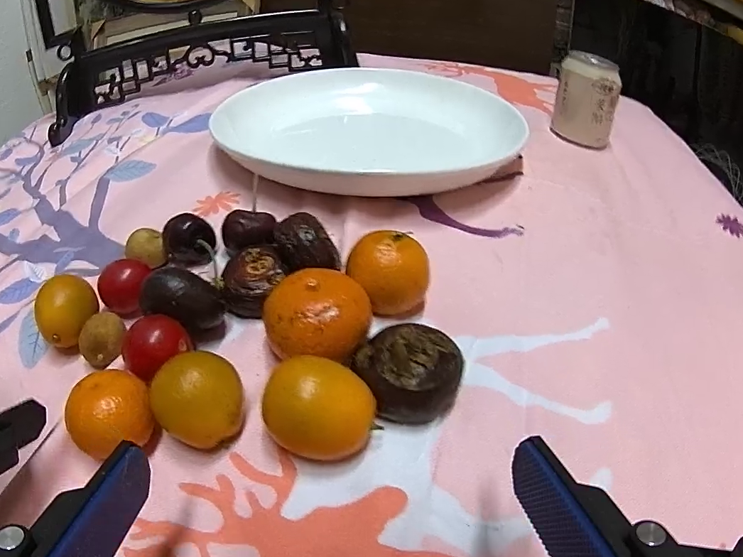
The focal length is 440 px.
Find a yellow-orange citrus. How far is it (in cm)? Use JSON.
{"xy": [318, 409], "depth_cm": 14.3}
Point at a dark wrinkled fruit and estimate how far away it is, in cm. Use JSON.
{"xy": [408, 372], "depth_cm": 15.8}
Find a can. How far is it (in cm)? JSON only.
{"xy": [585, 99], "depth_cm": 32.5}
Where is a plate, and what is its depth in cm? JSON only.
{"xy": [368, 128], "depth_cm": 35.9}
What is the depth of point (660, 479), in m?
0.135
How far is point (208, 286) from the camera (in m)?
0.185
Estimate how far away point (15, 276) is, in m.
0.238
